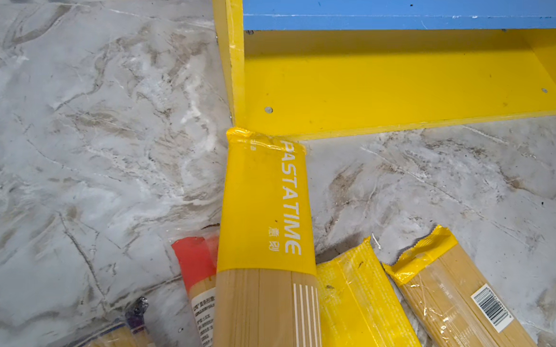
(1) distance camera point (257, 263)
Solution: 26.0 centimeters
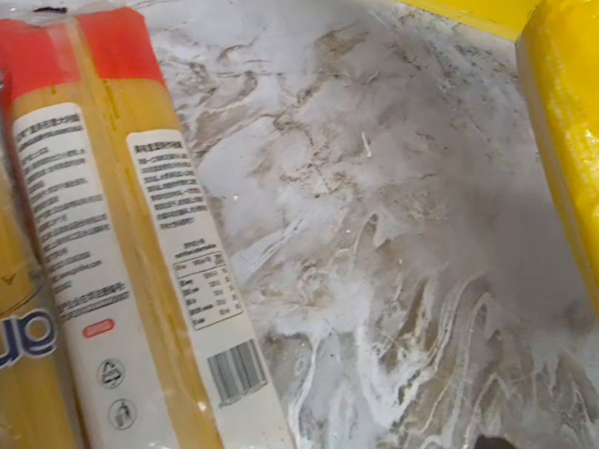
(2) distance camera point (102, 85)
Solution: 22.9 centimeters
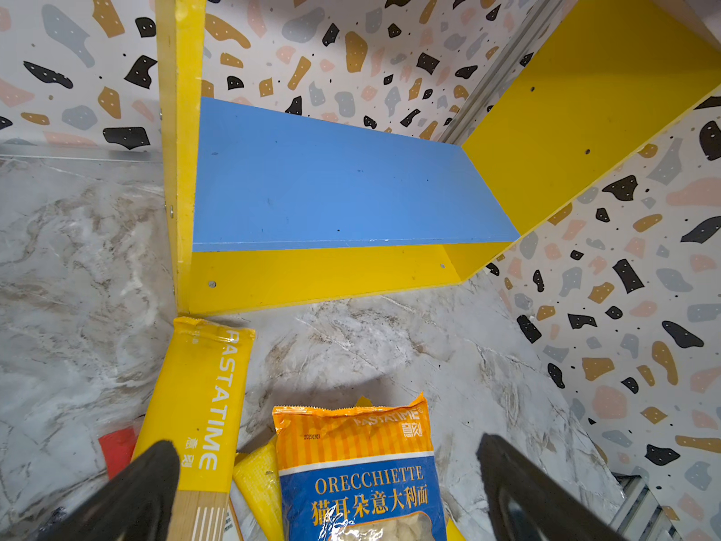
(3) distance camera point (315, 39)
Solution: 46.9 centimeters
